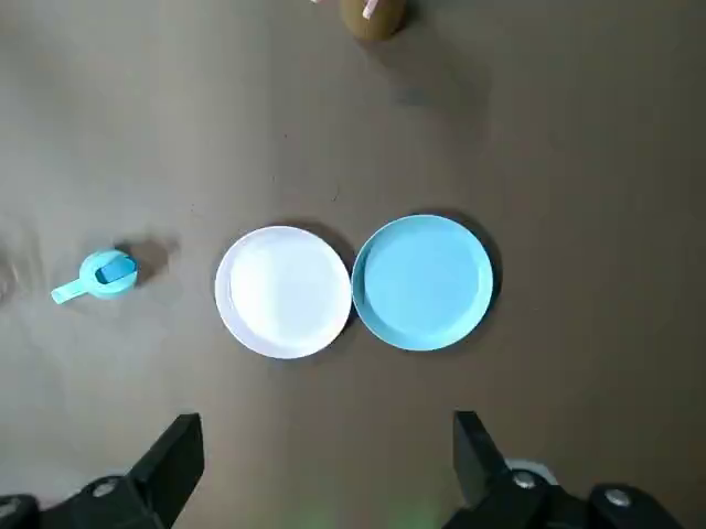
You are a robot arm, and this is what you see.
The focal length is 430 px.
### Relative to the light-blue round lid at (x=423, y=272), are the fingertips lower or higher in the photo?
Lower

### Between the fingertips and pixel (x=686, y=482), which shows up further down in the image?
Pixel (x=686, y=482)

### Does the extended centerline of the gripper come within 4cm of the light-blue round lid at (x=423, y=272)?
No

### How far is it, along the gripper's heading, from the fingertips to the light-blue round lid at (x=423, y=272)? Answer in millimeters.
416

